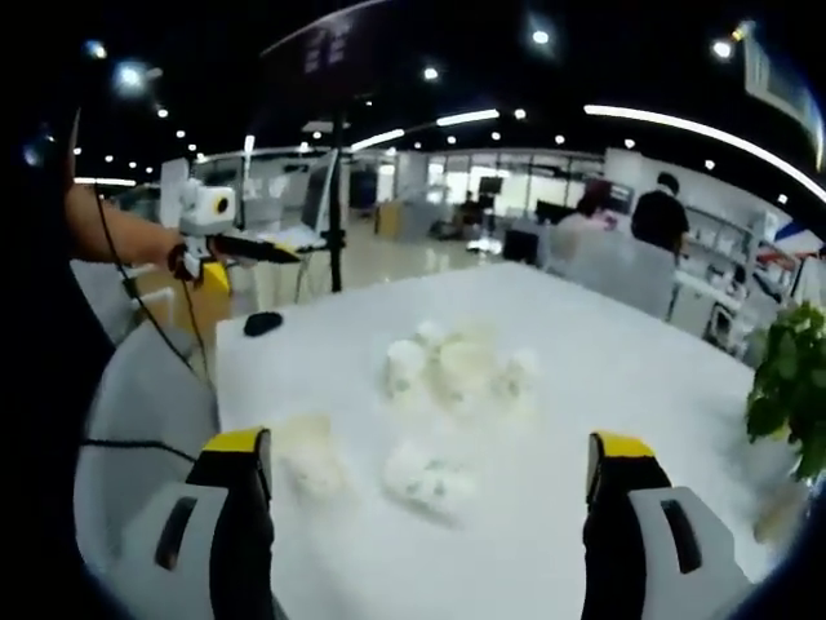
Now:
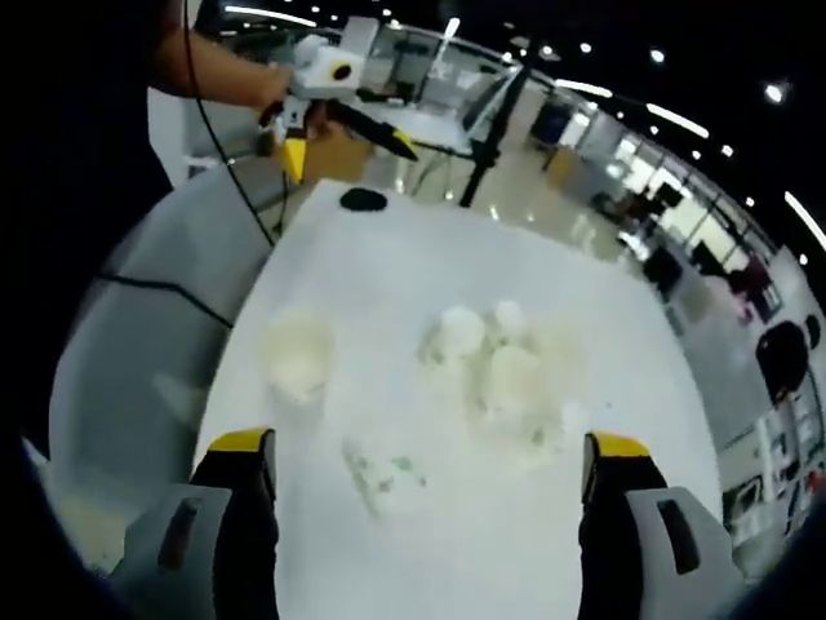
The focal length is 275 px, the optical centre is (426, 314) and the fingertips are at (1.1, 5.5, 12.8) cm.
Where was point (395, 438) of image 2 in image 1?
[415, 453]
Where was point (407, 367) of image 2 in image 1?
[383, 410]
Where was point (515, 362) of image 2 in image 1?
[458, 352]
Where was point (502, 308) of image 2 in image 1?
[422, 328]
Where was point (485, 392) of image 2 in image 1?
[453, 385]
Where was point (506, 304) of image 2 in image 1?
[424, 325]
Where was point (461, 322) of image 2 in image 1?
[403, 350]
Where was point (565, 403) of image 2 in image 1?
[513, 356]
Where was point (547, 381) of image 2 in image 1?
[490, 351]
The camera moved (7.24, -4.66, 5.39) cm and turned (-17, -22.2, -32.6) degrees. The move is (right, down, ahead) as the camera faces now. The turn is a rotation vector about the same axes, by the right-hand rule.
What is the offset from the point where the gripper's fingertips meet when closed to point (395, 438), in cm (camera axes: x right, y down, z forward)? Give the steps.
Same point in image 1: (415, 453)
Lens distortion: too large to triangulate
Estimated depth: about 27.5 cm
Right of the camera: about -3.4 cm
Down from the camera: about 13.5 cm
From the fingertips = (right, down, depth) - fingertips = (-3.4, 13.5, 27.5) - (1.1, 5.5, 12.8) = (-4.5, 8.0, 14.7) cm
Between the fingers? no
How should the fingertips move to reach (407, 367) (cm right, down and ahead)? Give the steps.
Same point in image 1: (383, 410)
Lens distortion: too large to triangulate
Estimated depth: about 33.6 cm
Right of the camera = (x - centre x) * depth / focal length = (407 - 426) * 33.6 / 275 = -2.3 cm
Down from the camera = (y - centre y) * depth / focal length = (367 - 314) * 33.6 / 275 = 6.5 cm
From the fingertips = (right, down, depth) - fingertips = (-2.3, 6.5, 33.6) - (1.1, 5.5, 12.8) = (-3.4, 1.0, 20.8) cm
Between the fingers? no
